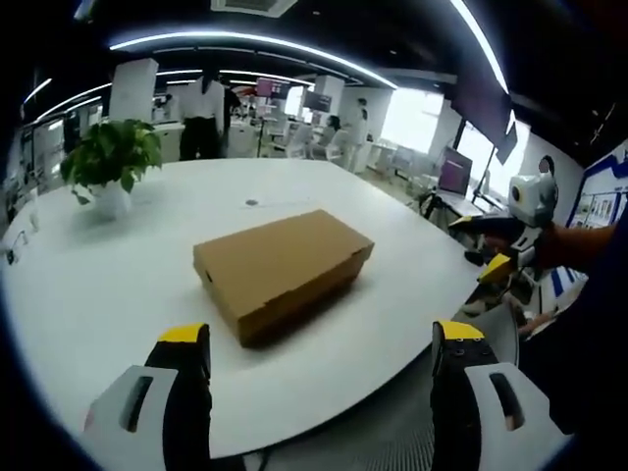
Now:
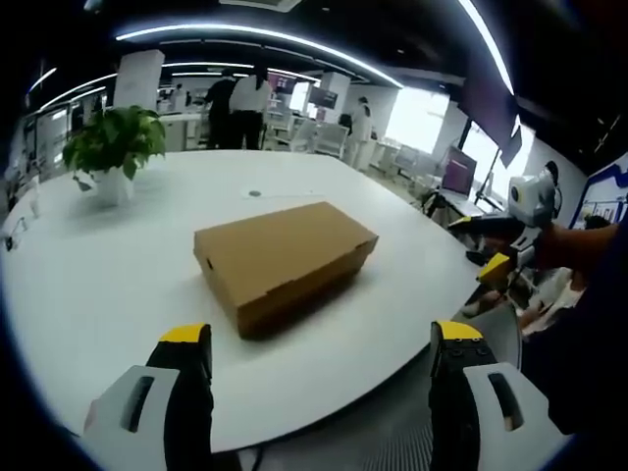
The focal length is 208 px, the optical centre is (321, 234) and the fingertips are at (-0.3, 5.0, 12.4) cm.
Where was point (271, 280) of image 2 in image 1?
[269, 291]
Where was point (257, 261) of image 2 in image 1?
[255, 273]
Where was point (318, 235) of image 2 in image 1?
[314, 244]
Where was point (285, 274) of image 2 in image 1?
[282, 284]
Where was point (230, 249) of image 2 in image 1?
[229, 261]
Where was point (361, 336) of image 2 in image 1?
[360, 341]
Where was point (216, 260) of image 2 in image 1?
[215, 273]
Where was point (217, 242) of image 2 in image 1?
[216, 255]
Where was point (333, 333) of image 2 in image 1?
[332, 339]
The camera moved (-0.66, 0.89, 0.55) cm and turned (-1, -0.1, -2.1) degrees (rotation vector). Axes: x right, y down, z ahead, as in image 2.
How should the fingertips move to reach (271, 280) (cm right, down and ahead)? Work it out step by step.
Same point in image 1: (269, 291)
Lens distortion: small
Without the rotation = (269, 291) rotated by (1, 0.1, 2.1) degrees = (268, 285)
Disparity in y = 285 - 280 = 5 px, too small to triangulate
Estimated depth ≈ 25.0 cm
Right of the camera ≈ -6.3 cm
Down from the camera ≈ 5.8 cm
Offset = (right, down, depth) - fingertips = (-6.3, 5.8, 25.0) - (-0.3, 5.0, 12.4) = (-6.0, 0.8, 12.6) cm
Is that point where the fingertips would close? no
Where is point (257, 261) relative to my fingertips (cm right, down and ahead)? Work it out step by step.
Same point in image 1: (255, 273)
Lens distortion: small
Without the rotation = (255, 273) rotated by (1, 0.1, 2.1) degrees = (254, 267)
Disparity in y = 267 - 261 = 6 px, too small to triangulate
Estimated depth ≈ 27.0 cm
Right of the camera ≈ -8.7 cm
Down from the camera ≈ 3.7 cm
Offset = (right, down, depth) - fingertips = (-8.7, 3.7, 27.0) - (-0.3, 5.0, 12.4) = (-8.4, -1.3, 14.6) cm
Is that point where the fingertips would close? no
